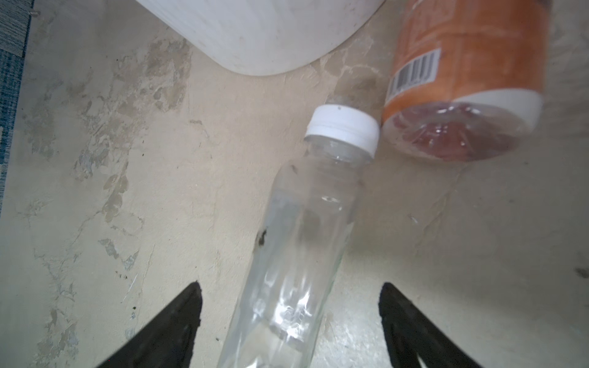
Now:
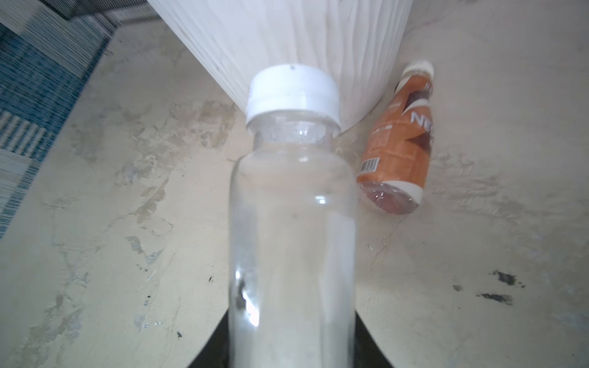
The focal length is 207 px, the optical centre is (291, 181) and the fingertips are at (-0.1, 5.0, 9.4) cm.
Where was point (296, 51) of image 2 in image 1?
out of view
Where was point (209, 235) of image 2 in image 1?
[185, 228]
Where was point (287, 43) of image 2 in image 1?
out of view
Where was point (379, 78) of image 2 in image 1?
out of view
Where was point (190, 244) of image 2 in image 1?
[167, 241]
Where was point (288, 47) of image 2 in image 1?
out of view
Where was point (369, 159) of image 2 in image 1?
[414, 58]
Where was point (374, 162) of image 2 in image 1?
[427, 61]
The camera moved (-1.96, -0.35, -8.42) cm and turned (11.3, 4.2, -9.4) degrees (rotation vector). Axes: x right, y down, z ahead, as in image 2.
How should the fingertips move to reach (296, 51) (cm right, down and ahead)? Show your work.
Same point in image 1: out of view, so can't triangulate
Depth ≈ 13.9 cm
Right of the camera ≈ 0.3 cm
Down from the camera ≈ -8.2 cm
From the fingertips = (right, down, depth) - fingertips = (0.3, -8.2, 13.9) - (-0.1, 5.0, 9.4) = (0.4, -13.2, 4.5) cm
If I closed now, would that point be between the fingertips? no
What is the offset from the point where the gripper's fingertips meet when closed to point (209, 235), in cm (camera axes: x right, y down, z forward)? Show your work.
Same point in image 1: (185, 228)
Lens distortion: small
With the camera's turn undone = (185, 228) rotated by (-11.3, -4.2, 9.4) degrees = (147, 255)
Disparity in x = 147 - 209 = -62 px
Pixels from centre = 147 - 291 = -144 px
Depth = (focal length × move right - pixels from centre × move ahead) / disparity = (207 × (-1.96) - (-144) × (-8.42)) / (-62) = (-405.72 - 1212.48) / (-62) = -1618.2 / (-62) = 26.1 cm
Right of the camera ≈ -10.3 cm
Down from the camera ≈ 6.4 cm
From the fingertips = (right, down, depth) - fingertips = (-10.3, 6.4, 26.1) - (-0.1, 5.0, 9.4) = (-10.2, 1.4, 16.7) cm
If I closed now, would that point be between the fingertips? no
